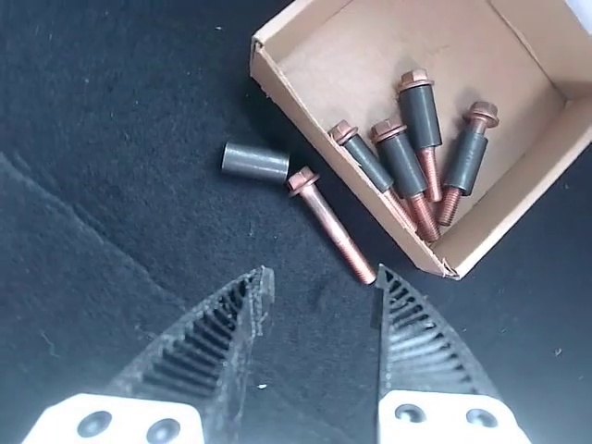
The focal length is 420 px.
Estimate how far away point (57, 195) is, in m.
0.216
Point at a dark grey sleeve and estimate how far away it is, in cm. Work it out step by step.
Location: (253, 162)
Edges: (222, 156), (287, 169)
Size in pixels = √((287 - 222)² + (169 - 156)²) = 66 px
Actual size ≈ 3.5 cm
Distance from the camera = focal length × actual size / size in pixels = 420 × 3.5 / 66 = 22.3 cm
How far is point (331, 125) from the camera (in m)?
0.239
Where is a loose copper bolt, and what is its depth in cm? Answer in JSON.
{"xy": [331, 227], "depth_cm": 23.3}
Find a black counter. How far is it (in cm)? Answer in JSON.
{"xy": [102, 102], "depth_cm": 22.1}
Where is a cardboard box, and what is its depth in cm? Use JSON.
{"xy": [443, 42], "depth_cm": 25.2}
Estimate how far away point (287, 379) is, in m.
0.234
